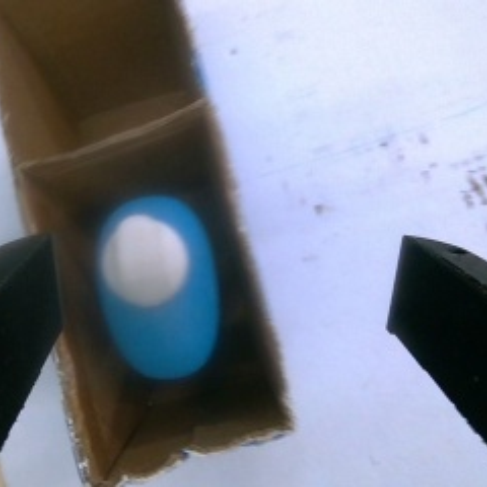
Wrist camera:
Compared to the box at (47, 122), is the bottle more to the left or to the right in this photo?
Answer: right
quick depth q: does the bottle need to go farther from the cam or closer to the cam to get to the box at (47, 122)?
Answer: farther
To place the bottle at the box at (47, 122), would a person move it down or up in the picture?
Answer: up
